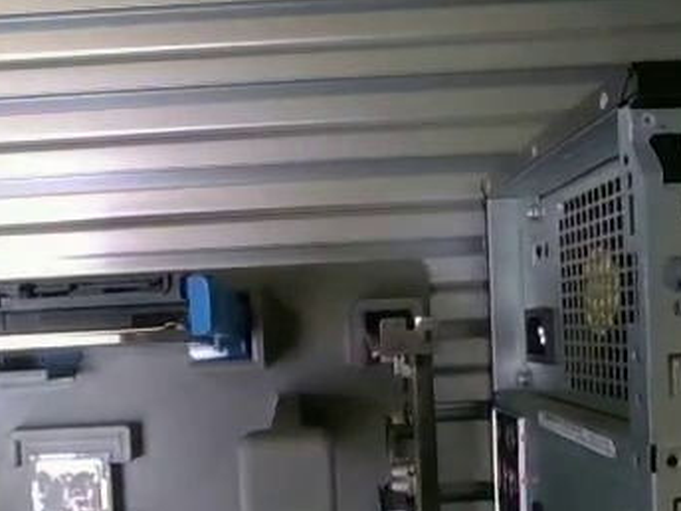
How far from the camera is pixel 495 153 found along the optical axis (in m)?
0.39

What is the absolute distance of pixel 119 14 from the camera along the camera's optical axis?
1.262 feet

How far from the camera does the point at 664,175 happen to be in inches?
8.46

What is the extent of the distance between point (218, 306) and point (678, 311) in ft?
0.41

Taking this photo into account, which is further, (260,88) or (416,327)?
(260,88)

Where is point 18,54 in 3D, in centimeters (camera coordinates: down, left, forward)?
(-9.7, 15.6, 38.1)

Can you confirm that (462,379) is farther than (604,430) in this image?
Yes

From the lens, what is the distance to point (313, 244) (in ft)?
1.25

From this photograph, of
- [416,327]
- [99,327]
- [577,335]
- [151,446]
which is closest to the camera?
[99,327]

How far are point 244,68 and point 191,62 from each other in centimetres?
2.6

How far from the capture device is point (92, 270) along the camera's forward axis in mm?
373

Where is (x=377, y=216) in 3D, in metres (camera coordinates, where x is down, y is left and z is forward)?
(-0.018, -0.017, 0.383)

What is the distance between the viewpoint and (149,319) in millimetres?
219

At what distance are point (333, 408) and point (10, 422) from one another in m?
0.15

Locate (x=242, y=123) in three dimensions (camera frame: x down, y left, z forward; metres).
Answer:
(-0.063, 0.048, 0.383)

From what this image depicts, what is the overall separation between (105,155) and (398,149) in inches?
5.56

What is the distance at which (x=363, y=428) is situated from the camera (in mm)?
365

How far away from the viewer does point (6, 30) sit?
0.38m

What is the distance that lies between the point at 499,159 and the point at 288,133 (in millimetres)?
102

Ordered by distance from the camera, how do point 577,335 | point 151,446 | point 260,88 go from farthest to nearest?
point 260,88 → point 151,446 → point 577,335

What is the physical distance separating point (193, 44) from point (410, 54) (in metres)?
0.10

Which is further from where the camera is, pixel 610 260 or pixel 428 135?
pixel 428 135

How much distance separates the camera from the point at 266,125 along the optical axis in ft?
1.26
